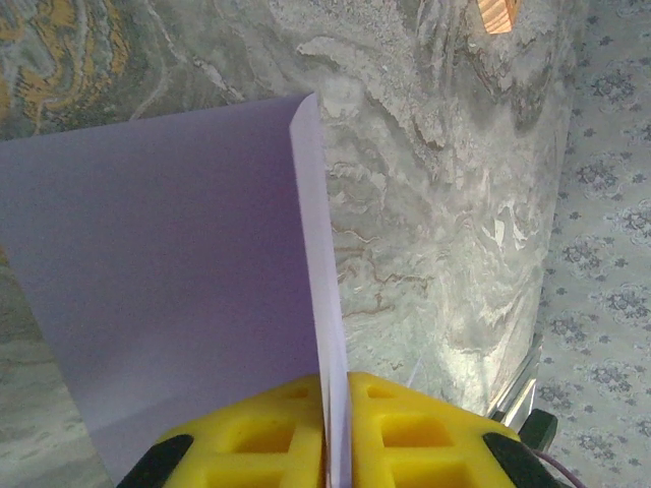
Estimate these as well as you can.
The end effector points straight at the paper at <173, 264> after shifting 0.040 m to the left and 0.025 m up.
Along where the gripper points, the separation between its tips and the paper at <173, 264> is 0.017 m.
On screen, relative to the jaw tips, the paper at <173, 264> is higher.
